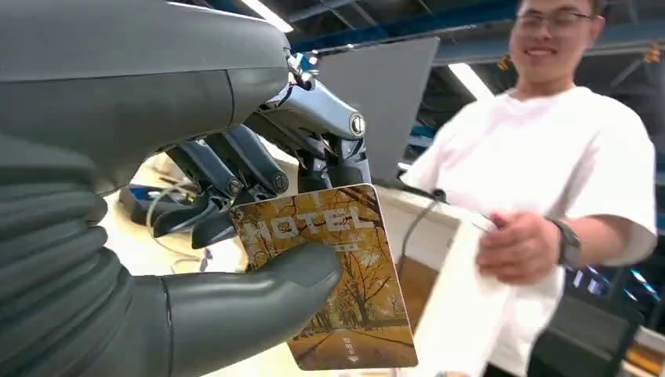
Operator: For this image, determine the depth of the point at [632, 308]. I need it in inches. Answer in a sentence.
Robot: The point at [632, 308] is at a depth of 49.4 inches.
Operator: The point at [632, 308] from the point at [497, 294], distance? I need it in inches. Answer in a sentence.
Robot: The distance from the point at [632, 308] to the point at [497, 294] is 45.3 inches.
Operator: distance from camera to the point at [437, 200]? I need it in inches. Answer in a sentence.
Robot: The depth at the point at [437, 200] is 21.5 inches.
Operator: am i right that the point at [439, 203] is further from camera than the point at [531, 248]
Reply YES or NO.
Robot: YES
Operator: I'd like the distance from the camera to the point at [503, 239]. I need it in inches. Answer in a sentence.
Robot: Along the camera's viewing axis, the point at [503, 239] is 17.4 inches out.
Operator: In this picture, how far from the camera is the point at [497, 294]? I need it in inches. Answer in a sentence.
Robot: The distance from the camera to the point at [497, 294] is 21.0 inches.
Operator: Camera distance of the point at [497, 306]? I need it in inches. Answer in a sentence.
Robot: The z-distance from the camera to the point at [497, 306] is 21.4 inches.
